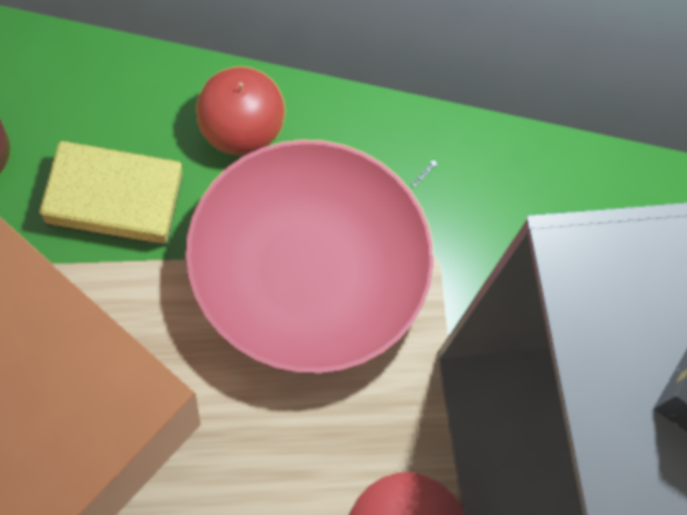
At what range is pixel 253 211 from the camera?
787 millimetres

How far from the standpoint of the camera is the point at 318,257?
2.581ft

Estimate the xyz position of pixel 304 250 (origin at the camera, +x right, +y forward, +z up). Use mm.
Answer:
(-29, 788, 5)

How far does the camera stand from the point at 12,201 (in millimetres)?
784

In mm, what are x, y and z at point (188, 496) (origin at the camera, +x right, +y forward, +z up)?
(-106, 722, -163)

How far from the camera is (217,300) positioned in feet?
2.46

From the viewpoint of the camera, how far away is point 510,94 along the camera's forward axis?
3.278 ft

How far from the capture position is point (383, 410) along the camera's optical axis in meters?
0.76

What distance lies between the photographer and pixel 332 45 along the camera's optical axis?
38.48 inches

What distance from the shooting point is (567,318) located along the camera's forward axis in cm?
51.3

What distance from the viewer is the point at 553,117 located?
1.02 meters
